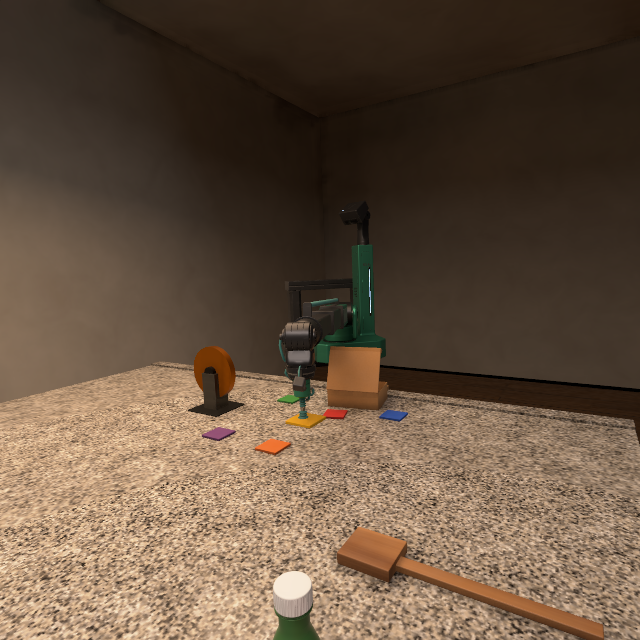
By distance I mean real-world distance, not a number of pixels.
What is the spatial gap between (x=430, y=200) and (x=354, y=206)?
3.64 meters

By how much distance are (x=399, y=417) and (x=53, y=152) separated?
3.13 m

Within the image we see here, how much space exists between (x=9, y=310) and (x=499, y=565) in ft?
10.58

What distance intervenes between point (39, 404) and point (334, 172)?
5164 millimetres

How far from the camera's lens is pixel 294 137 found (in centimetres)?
552.2

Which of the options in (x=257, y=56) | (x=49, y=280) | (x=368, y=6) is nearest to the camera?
(x=49, y=280)

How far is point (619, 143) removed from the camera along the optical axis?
4.30 m

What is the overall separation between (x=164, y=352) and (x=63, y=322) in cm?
93.9

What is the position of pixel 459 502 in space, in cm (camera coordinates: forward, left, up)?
(84.7, -27.8, -36.4)

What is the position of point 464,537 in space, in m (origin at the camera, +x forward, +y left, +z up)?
(0.739, -0.251, -0.378)

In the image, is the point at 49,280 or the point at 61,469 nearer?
the point at 61,469

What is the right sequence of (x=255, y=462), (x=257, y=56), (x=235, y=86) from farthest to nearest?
(x=235, y=86)
(x=257, y=56)
(x=255, y=462)

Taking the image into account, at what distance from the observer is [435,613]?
22.88 inches

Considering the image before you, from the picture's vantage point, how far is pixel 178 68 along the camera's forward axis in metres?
3.93

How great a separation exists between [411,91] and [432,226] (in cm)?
166.0

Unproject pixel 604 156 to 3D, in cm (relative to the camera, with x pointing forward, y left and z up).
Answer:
(437.8, -293.1, 168.4)

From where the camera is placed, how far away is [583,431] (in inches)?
46.00

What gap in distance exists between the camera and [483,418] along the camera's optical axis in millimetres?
1295

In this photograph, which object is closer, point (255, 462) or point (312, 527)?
point (312, 527)

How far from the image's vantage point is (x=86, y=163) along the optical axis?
3.24 meters

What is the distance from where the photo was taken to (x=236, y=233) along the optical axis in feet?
15.27

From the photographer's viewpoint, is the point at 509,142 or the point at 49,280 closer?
the point at 49,280

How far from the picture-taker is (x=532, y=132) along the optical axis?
15.372 ft
